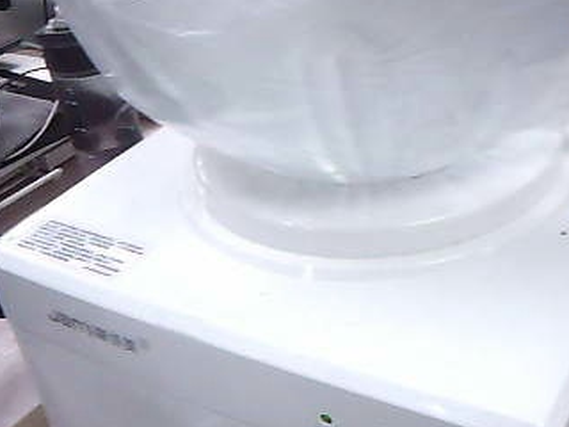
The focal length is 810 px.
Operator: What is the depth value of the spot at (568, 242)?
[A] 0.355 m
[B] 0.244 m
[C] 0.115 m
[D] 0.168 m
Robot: A
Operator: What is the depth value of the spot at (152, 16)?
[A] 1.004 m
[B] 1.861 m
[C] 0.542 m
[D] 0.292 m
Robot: D
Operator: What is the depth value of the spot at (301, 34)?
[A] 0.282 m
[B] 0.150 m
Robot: A
